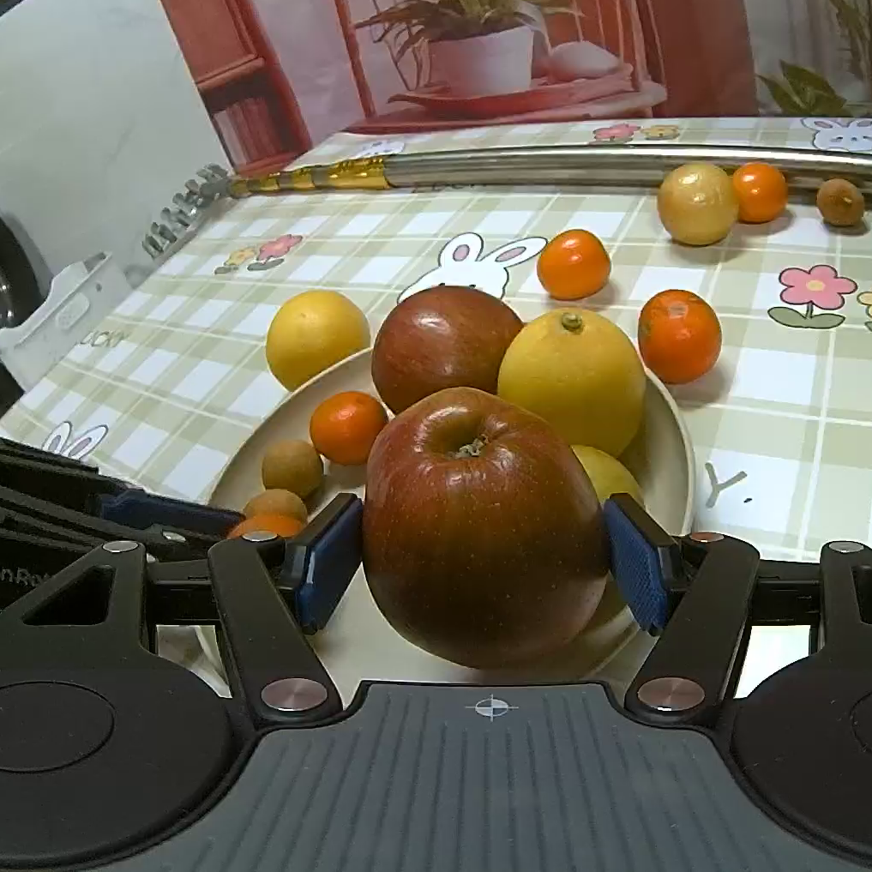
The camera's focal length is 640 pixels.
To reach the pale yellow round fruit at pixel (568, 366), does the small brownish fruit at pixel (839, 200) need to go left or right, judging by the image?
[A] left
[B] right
A
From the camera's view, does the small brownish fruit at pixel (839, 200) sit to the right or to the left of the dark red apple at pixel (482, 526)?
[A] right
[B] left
A
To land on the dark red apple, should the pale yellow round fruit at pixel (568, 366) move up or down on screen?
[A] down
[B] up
A
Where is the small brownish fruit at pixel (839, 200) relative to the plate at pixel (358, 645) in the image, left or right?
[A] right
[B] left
A
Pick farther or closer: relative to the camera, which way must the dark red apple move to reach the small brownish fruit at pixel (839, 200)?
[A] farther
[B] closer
A
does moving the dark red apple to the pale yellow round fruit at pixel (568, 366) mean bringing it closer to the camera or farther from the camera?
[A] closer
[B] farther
B
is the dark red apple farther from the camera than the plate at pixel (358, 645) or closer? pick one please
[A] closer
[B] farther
A
